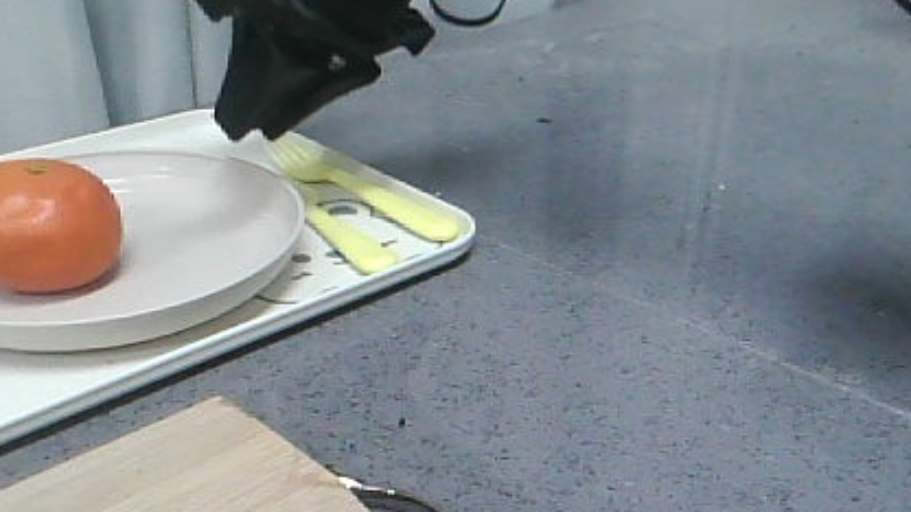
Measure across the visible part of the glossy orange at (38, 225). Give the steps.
Real size ≈ 6.3 cm
Edge pixels: (38, 158), (38, 292)
Size in the image = 292 − 158 = 134 px
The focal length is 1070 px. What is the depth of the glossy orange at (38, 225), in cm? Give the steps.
Distance = focal length × real size ÷ size in the image = 1070 × 6.3 ÷ 134 = 50.3 cm
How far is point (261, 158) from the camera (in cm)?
67.3
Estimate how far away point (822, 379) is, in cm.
48.9
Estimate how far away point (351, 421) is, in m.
0.451
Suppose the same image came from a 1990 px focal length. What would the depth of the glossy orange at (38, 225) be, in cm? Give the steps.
Distance = focal length × real size ÷ size in the image = 1990 × 6.3 ÷ 134 = 93.6 cm
